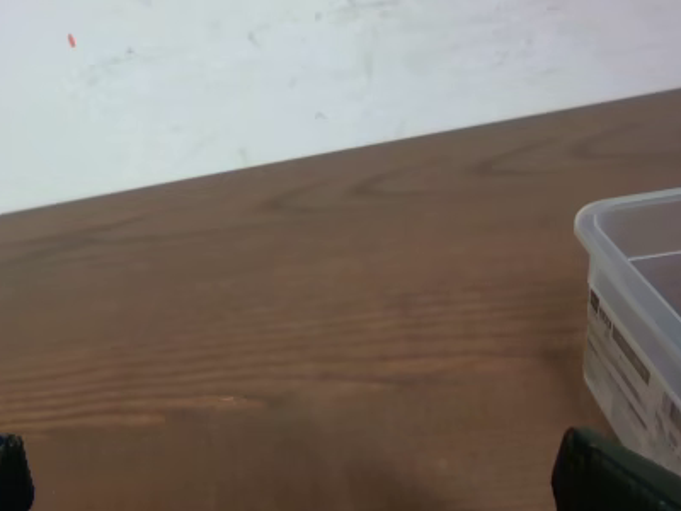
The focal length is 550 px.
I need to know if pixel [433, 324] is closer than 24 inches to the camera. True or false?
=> true
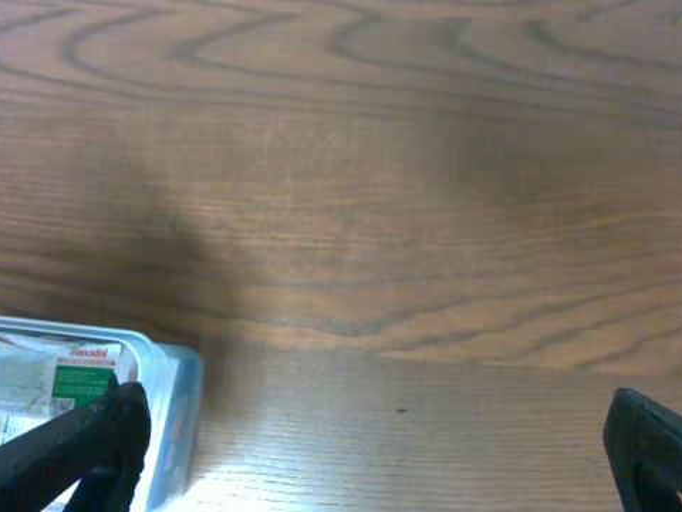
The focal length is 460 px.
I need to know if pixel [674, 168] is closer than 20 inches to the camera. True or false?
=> true
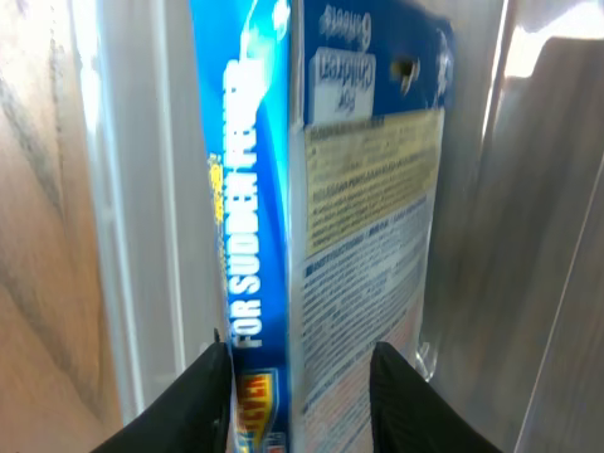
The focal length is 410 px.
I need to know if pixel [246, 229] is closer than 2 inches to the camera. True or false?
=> false
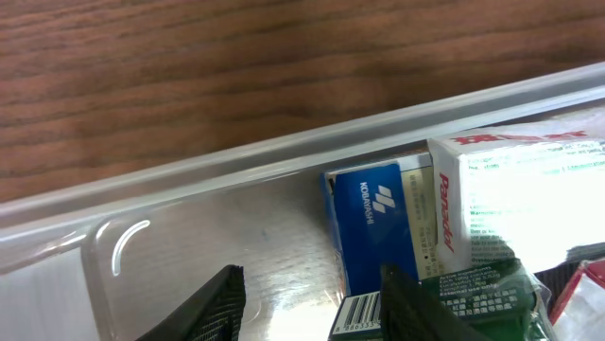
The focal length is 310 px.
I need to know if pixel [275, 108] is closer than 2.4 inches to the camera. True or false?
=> false
